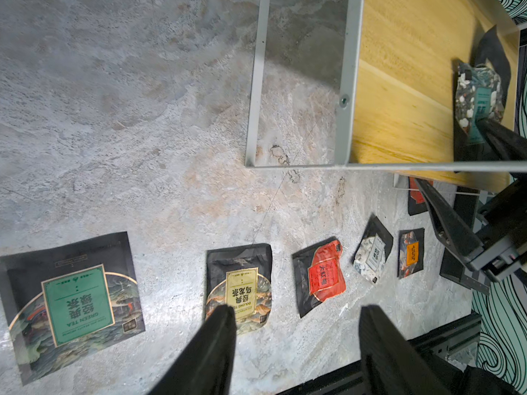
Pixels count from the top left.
Forward distance along the tool axis, fingertips to the bag located at (239,267)? Approximately 0.145 m.
sideways offset the bag located at (239,267) vs gripper 0.065 m left.
